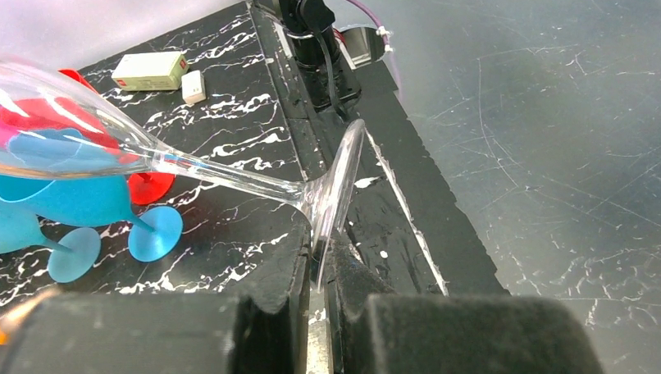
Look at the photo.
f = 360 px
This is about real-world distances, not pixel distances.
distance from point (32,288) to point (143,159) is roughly 0.435 m
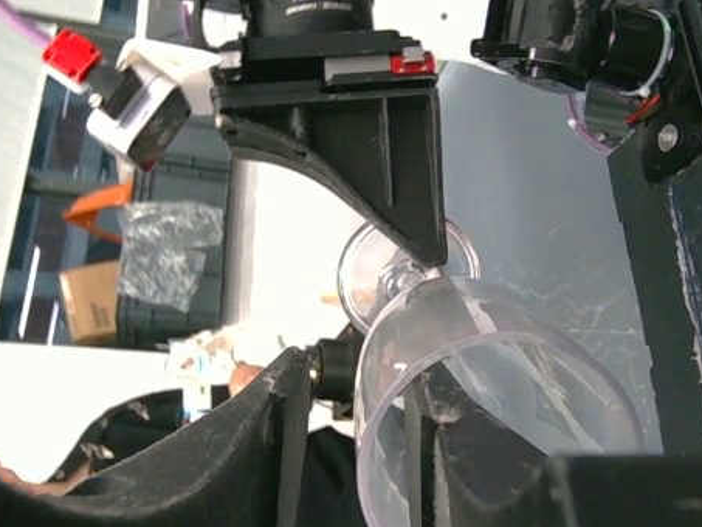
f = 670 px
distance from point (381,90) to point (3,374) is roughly 2.185 m
